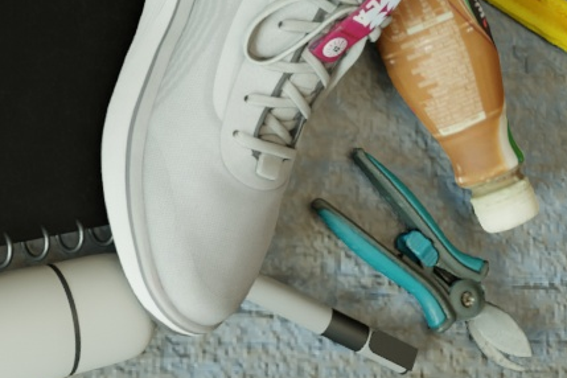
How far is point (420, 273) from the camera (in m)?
0.632
